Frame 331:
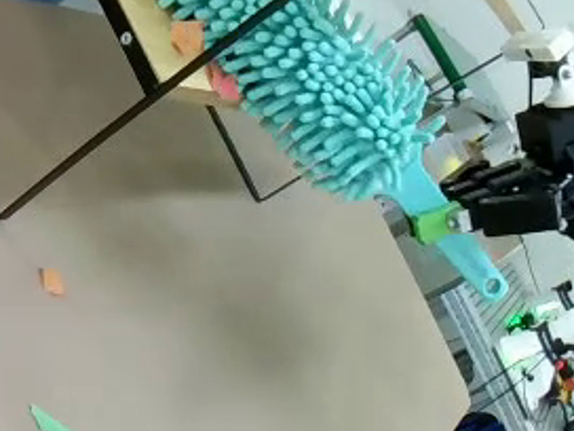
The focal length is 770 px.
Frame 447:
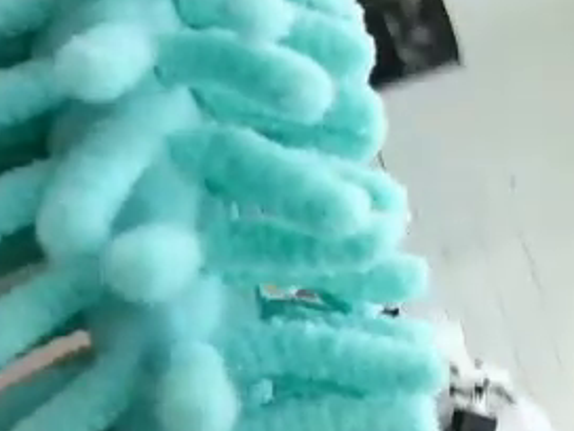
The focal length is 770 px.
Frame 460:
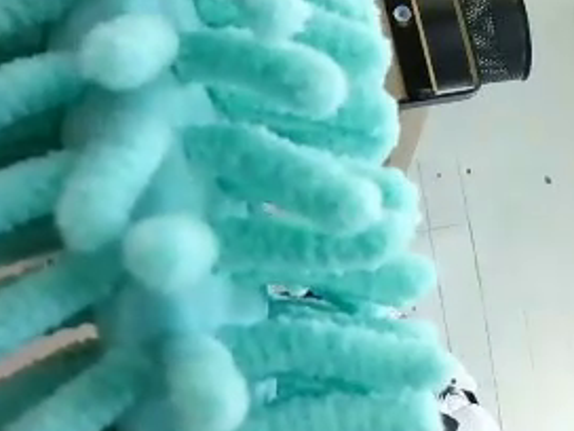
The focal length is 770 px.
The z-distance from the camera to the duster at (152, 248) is 3in.
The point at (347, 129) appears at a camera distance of 4in.
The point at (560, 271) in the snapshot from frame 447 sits 145in from the camera.
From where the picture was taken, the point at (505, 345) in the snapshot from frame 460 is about 145in away.
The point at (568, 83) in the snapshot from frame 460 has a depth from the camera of 151in.
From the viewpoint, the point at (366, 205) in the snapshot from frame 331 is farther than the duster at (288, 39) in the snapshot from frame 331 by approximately 26in.
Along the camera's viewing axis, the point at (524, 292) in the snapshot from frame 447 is 146in out.
